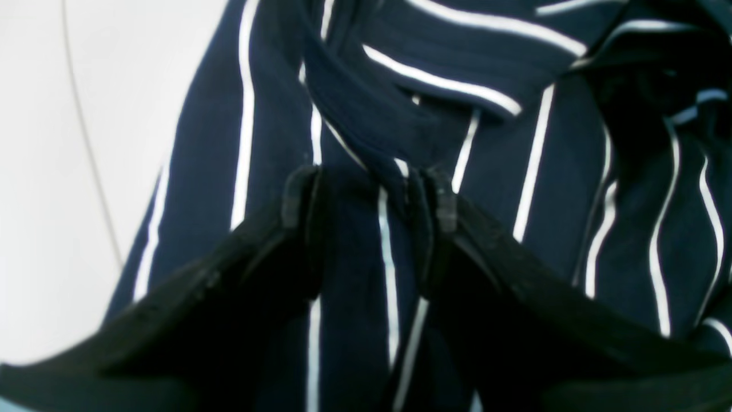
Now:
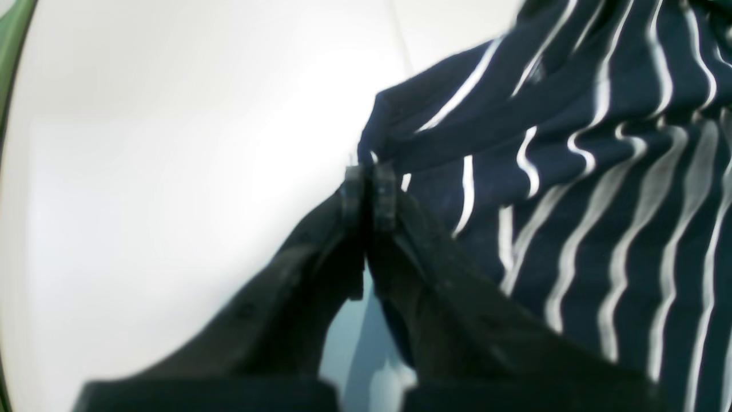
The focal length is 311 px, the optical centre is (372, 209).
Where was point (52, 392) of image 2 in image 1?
out of view
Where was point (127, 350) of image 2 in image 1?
out of view
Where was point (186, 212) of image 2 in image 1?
out of view
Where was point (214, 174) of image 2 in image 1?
out of view
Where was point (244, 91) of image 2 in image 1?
out of view
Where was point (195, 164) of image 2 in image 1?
out of view
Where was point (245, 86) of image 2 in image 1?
out of view
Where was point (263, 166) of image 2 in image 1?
out of view
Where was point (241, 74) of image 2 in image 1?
out of view
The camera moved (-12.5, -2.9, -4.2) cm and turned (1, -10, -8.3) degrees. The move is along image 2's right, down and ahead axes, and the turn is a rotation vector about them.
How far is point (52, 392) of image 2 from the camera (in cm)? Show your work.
Same point in image 1: out of view, so can't triangulate
Depth by eye ≈ 19.6 cm
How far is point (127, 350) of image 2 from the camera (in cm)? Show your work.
Same point in image 1: out of view, so can't triangulate
Depth by eye ≈ 19.7 cm
